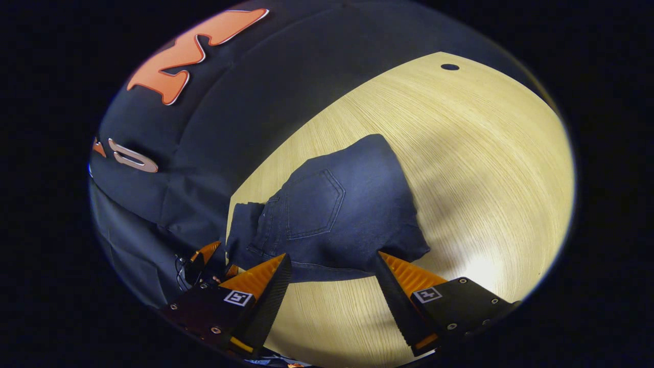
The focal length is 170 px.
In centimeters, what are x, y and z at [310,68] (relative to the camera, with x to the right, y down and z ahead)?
(-4.1, -32.4, 28.7)

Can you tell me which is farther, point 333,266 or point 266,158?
point 266,158

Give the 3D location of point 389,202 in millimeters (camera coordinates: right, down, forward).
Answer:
(70, 18, 177)

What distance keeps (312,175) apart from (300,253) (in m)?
0.14

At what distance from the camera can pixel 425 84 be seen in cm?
22.6

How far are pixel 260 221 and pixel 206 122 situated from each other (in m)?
0.34

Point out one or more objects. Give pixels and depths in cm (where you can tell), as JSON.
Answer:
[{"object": "black cloth wall", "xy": [245, 87], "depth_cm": 28.1}, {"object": "pale wooden table", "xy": [485, 168]}]

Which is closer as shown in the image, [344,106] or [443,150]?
[443,150]

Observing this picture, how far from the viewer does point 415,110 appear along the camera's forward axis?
0.23 meters

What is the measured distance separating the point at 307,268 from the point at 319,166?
0.18 m

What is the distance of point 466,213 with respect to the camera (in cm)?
13.2

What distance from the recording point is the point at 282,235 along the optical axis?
0.27m

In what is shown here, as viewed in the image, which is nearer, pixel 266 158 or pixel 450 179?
pixel 450 179

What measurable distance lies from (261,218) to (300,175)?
15.6 cm

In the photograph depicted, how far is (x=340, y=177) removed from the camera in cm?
22.6

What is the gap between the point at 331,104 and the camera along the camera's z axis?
16.14 inches

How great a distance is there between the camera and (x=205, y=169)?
45.7 centimetres

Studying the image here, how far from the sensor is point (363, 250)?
0.569 ft
